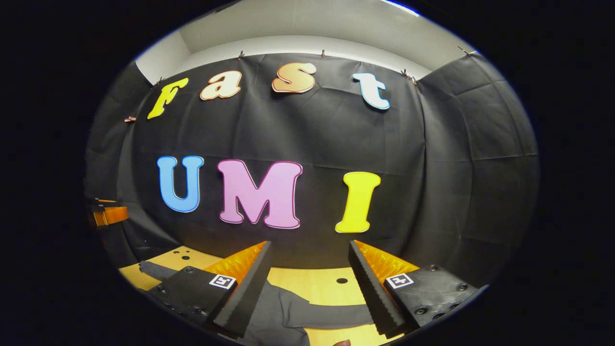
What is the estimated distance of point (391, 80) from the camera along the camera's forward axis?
0.72 metres

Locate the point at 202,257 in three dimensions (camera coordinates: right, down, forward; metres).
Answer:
(-0.606, 0.527, 0.607)

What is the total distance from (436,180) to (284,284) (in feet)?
3.00

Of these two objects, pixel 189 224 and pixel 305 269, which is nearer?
pixel 189 224

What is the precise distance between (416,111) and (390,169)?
0.53 metres

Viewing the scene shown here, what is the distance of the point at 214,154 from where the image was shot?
1.845 feet

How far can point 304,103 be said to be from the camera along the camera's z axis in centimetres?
61.4

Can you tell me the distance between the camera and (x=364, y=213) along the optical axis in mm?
618

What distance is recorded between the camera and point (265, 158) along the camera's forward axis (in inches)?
22.96

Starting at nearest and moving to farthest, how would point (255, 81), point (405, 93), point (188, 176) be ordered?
point (188, 176) < point (255, 81) < point (405, 93)

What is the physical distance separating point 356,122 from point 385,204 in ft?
1.47

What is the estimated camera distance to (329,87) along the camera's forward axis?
636 mm

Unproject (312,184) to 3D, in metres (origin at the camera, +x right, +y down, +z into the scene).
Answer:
(0.014, 0.035, 0.600)

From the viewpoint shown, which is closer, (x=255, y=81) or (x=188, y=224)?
(x=188, y=224)

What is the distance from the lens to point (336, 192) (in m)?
0.61

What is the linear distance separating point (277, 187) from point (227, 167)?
22.8 cm

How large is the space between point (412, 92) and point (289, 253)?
4.461 ft

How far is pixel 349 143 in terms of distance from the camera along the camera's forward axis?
62.3 centimetres

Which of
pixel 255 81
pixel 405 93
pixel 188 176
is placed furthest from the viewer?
pixel 405 93

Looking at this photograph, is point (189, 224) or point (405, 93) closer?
point (189, 224)

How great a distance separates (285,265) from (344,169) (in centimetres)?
60.3

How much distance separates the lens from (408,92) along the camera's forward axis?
0.72m

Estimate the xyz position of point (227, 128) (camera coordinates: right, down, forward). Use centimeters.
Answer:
(-35.3, -24.0, 57.8)
